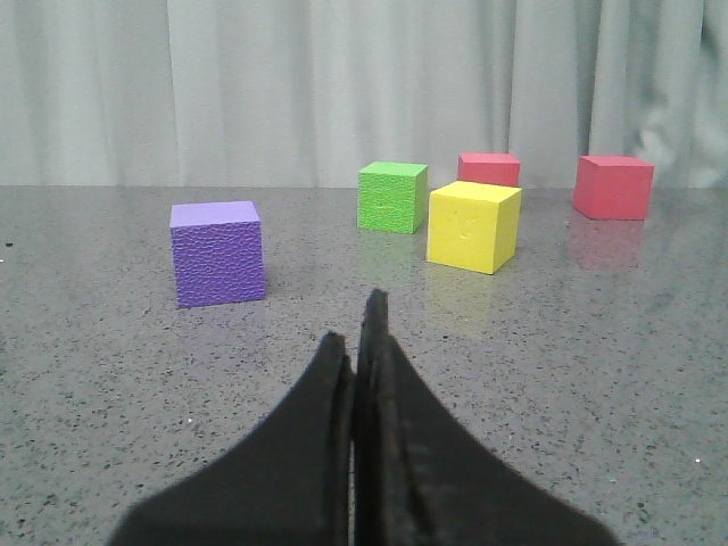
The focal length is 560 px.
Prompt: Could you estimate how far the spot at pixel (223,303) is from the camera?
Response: 39.7 centimetres from the camera.

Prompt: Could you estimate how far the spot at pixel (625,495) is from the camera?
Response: 22.8 centimetres from the camera.

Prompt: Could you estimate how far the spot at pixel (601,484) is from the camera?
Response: 23.5 centimetres from the camera.

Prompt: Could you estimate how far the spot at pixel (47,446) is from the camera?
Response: 25.4 centimetres from the camera.

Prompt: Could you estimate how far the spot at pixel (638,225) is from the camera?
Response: 59.4 centimetres from the camera.

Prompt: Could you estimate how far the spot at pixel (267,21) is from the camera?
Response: 68.5 centimetres from the camera.

